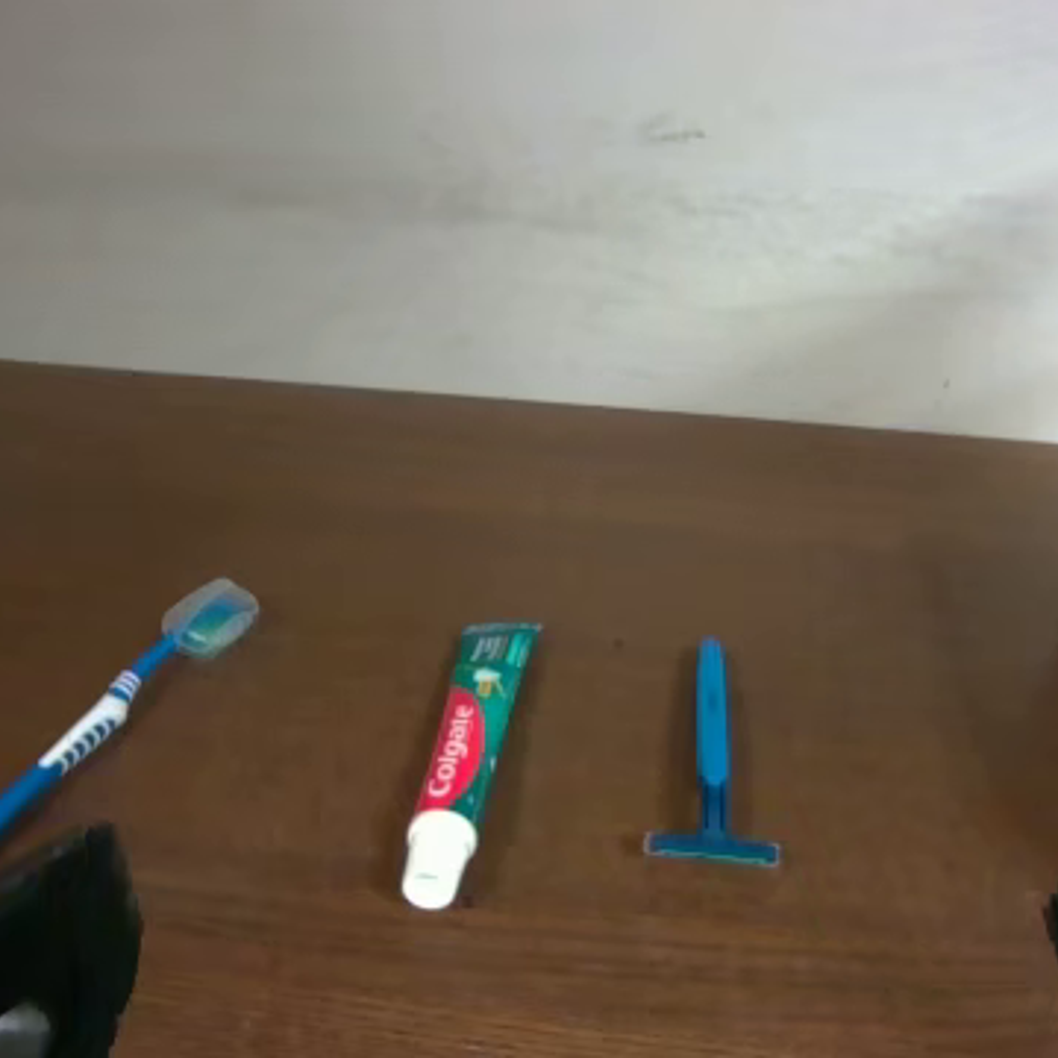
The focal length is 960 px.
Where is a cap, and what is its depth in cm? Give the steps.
Pixel: (442, 839)
Opposite edges: (432, 910), (445, 811)
Span in the image = √((445 - 432)² + (910 - 811)²) = 100 px
Physical span ≈ 2.8 cm
Distance = focal length × physical span / span in the image = 960 × 2.8 / 100 = 26.9 cm
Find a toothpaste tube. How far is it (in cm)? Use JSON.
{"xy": [495, 645], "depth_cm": 38.0}
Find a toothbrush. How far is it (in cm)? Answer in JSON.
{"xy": [213, 615], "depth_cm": 39.1}
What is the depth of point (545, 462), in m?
0.56
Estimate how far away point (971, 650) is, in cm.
41.4
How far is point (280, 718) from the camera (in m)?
0.36
